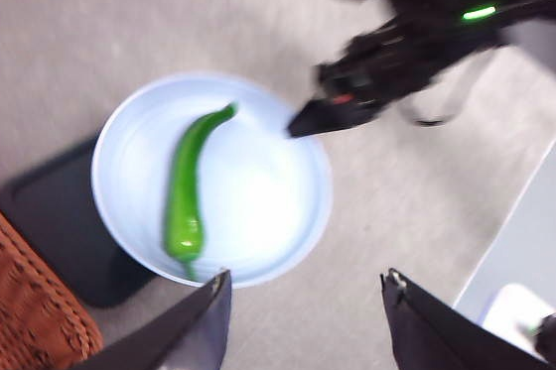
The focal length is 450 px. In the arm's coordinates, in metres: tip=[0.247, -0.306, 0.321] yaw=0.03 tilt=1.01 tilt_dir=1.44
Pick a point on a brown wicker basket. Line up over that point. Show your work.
Brown wicker basket: pixel (38, 327)
Where the gripper would land: below the image
Gap right in the image ≈ -0.151 m
Gap up in the image ≈ 0.071 m
Image right, in the arm's axes = (cos(yaw), sin(yaw)) = (cos(0.03), sin(0.03)) = (1.000, 0.030)
Image up, in the arm's axes = (-sin(yaw), cos(yaw)) = (-0.030, 1.000)
Move = gap right × image right + gap up × image up = -0.151 × (1.000, 0.030) + 0.071 × (-0.030, 1.000) = (-0.153, 0.066) m
Goal = tip + move = (0.247, -0.306) + (-0.153, 0.066) = (0.094, -0.240) m
Distance to move = √((-0.153)² + 0.066²) = 0.167 m
Already lined up (within 0.02 m)? 0.167 ≥ 0.02, so no
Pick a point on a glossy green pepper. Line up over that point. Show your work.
Glossy green pepper: pixel (184, 220)
Where the gripper would land: below the image
Gap right in the image ≈ -0.054 m
Gap up in the image ≈ 0.164 m
Image right, in the arm's axes = (cos(yaw), sin(yaw)) = (cos(0.03), sin(0.03)) = (1.000, 0.030)
Image up, in the arm's axes = (-sin(yaw), cos(yaw)) = (-0.030, 1.000)
Move = gap right × image right + gap up × image up = -0.054 × (1.000, 0.030) + 0.164 × (-0.030, 1.000) = (-0.059, 0.162) m
Goal = tip + move = (0.247, -0.306) + (-0.059, 0.162) = (0.188, -0.144) m
Distance to move = √((-0.059)² + 0.162²) = 0.172 m
Already lined up (within 0.02 m)? 0.172 ≥ 0.02, so no
